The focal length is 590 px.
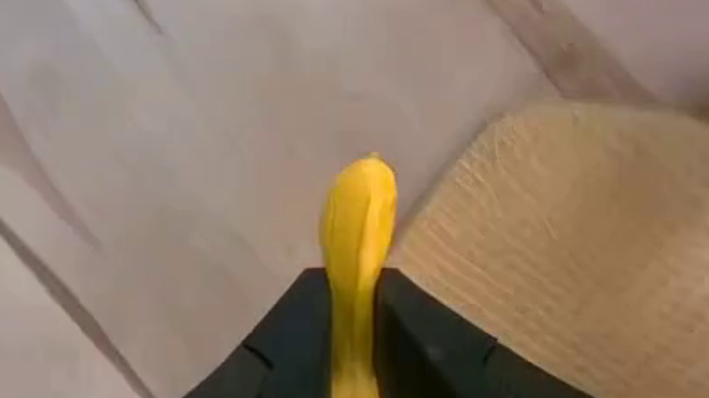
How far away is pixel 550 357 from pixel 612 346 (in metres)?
0.013

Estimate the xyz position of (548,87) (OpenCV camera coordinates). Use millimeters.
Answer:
(49, -28, 153)

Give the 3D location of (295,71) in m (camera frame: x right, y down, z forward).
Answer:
(-0.014, -0.030, 0.140)

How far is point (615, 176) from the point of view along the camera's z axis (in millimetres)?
131

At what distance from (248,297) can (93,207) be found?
0.041 metres

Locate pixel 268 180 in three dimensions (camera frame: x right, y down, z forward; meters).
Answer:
(-0.021, -0.005, 0.138)

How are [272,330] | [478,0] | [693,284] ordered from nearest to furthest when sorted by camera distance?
[272,330] → [693,284] → [478,0]

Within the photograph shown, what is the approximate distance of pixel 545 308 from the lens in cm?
13.3

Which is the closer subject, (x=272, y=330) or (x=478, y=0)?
(x=272, y=330)

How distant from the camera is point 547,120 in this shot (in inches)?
5.79

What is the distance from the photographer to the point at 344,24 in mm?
142

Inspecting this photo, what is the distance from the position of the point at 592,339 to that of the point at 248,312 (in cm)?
7.6

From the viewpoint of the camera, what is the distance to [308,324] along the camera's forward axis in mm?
82

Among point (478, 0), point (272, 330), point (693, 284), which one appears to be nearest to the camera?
point (272, 330)

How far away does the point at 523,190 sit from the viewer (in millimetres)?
142

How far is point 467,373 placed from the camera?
7.1cm

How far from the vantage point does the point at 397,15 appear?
5.70 inches

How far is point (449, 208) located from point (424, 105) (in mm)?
26

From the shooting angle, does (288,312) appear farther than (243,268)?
No

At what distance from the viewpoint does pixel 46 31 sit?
0.128 m

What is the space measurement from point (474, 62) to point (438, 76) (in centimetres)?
1.0

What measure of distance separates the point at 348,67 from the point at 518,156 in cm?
4.6

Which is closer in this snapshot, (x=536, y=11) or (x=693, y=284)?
(x=693, y=284)
